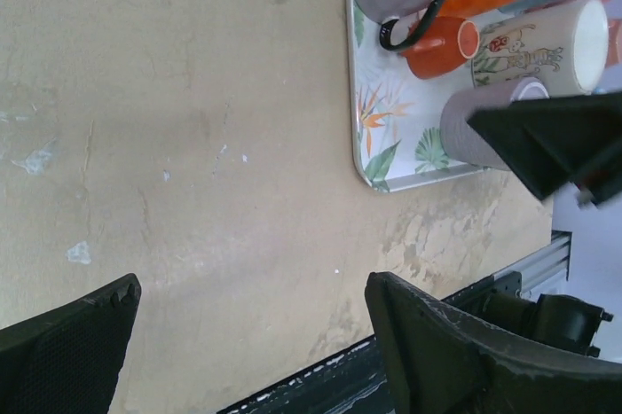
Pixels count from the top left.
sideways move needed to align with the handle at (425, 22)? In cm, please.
13.9 cm right.

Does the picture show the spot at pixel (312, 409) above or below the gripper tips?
Below.

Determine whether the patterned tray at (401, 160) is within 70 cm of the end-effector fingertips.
Yes.

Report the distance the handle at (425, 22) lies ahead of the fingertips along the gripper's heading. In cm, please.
27.9 cm.

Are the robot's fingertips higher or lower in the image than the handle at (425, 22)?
Lower.

